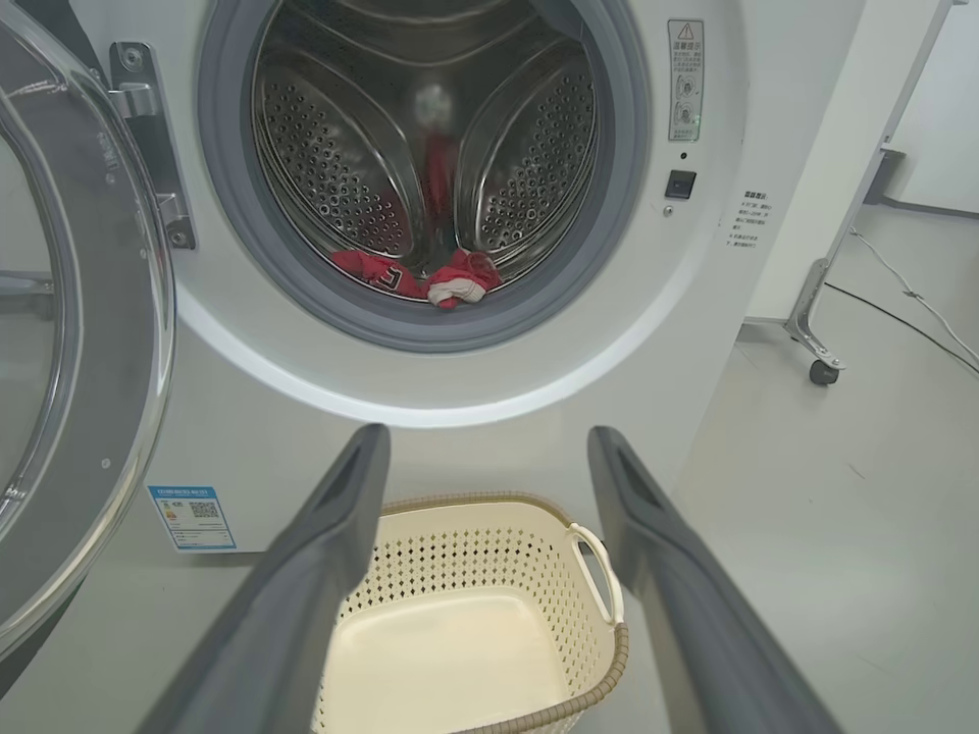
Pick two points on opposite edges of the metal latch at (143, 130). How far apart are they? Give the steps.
Real span ≈ 12.9 cm
Edges: (123, 42), (170, 243)
Apparent span = √((170 - 123)² + (243 - 42)²) = 206 px
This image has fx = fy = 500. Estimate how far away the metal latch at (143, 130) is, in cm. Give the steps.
Depth = focal length × real span / apparent span = 500 × 12.9 / 206 = 31.3 cm
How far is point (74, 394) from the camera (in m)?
0.26
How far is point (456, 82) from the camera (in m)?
0.61
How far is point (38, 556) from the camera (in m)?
0.23
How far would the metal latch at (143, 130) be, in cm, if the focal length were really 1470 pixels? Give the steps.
Depth = focal length × real span / apparent span = 1470 × 12.9 / 206 = 92.1 cm
